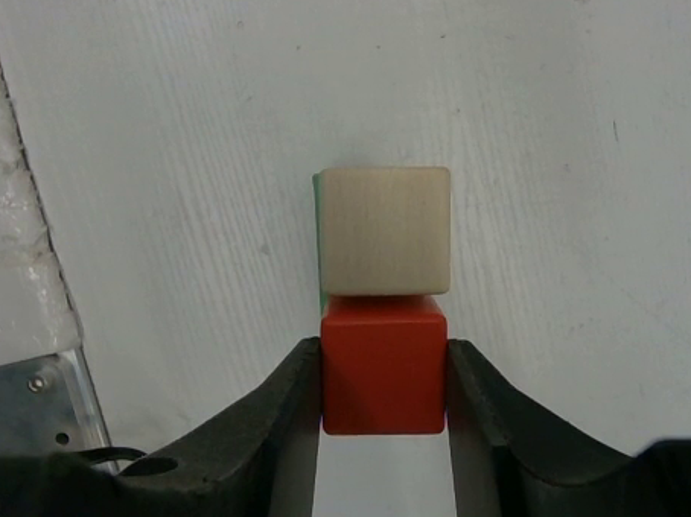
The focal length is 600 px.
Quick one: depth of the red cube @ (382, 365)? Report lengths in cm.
13.1 cm

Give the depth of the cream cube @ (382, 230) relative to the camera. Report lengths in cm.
13.9 cm

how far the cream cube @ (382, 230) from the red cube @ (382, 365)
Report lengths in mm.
31 mm

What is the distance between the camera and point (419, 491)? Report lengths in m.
0.300 m

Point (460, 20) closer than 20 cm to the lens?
No

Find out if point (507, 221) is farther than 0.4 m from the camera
No

